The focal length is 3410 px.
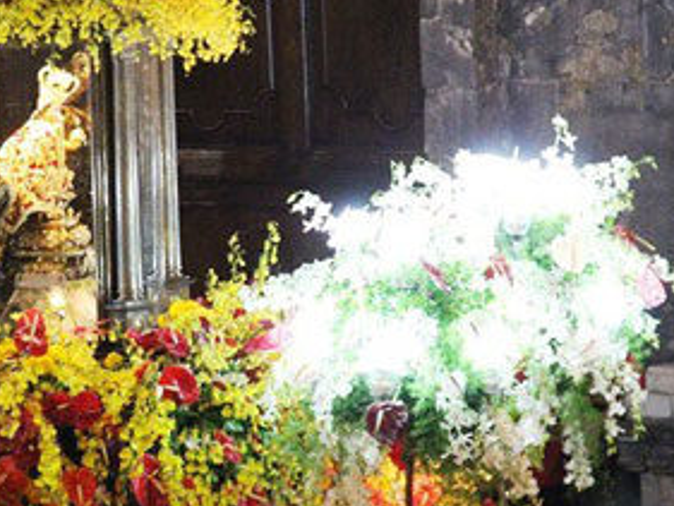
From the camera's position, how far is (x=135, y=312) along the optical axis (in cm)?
1036

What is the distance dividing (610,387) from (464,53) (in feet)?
11.1

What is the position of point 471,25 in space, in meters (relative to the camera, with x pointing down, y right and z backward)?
(-0.81, 0.48, -12.14)

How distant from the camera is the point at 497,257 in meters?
8.93

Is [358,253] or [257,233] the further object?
[257,233]

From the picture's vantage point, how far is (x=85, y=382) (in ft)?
29.1

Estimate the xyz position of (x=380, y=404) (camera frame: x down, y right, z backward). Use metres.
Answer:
(0.38, 0.11, -8.63)

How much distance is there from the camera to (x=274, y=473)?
891 cm

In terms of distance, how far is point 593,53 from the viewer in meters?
11.9

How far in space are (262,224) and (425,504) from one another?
15.1 ft

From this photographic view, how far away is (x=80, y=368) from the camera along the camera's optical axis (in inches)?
352

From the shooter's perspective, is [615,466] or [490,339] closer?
[490,339]

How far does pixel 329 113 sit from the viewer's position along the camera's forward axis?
13434 mm

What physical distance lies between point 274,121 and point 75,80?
3.22 meters

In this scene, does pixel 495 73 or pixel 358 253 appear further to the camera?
pixel 495 73

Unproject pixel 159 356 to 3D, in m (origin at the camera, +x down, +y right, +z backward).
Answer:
(0.28, -0.48, -9.13)

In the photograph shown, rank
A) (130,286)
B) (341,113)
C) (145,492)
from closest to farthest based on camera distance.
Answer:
(145,492)
(130,286)
(341,113)

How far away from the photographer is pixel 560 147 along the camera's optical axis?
11890 millimetres

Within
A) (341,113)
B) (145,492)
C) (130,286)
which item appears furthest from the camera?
(341,113)

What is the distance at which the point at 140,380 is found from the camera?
8.91 meters

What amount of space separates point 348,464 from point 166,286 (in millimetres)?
1767

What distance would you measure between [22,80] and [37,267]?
63cm

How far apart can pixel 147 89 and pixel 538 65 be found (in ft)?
6.68
